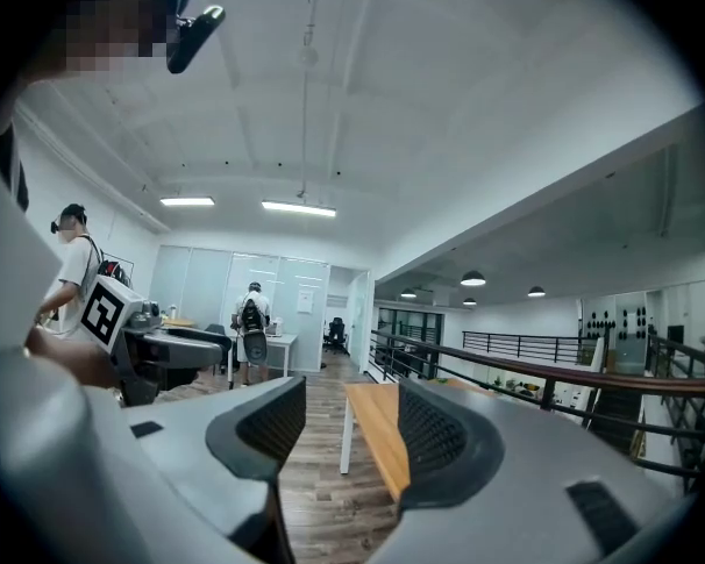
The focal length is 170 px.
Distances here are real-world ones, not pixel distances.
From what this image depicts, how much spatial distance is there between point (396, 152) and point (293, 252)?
270.8cm

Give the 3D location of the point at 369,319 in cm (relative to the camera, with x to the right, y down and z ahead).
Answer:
(36.6, 81.1, 374.7)

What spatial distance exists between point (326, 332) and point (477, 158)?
600.2cm

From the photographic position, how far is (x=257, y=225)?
11.863 feet

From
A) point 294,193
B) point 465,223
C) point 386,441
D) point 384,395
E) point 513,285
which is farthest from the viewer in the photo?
point 513,285

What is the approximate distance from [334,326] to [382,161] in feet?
15.175

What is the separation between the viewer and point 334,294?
619.9 centimetres

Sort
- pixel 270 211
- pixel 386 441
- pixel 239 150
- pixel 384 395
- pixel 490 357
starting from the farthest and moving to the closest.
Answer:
pixel 270 211
pixel 239 150
pixel 490 357
pixel 384 395
pixel 386 441

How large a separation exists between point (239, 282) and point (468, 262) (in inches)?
251.06

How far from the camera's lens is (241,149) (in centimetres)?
229.4

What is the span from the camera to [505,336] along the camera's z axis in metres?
5.096

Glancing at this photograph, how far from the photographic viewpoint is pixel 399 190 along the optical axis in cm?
315.5

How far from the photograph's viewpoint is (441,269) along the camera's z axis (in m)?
6.002

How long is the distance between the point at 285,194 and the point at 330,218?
3.631 ft

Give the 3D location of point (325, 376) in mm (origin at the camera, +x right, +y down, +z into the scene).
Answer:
(-546, 1859, 3185)

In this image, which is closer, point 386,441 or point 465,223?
point 386,441

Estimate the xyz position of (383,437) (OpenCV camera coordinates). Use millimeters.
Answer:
(122, 617, 547)

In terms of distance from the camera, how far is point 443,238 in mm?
1828

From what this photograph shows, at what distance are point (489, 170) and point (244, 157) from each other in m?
3.547

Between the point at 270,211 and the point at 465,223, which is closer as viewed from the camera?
the point at 465,223

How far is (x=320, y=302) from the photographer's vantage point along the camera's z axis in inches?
142.37

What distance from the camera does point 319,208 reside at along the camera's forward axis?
2644 millimetres

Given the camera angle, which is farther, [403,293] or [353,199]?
[403,293]
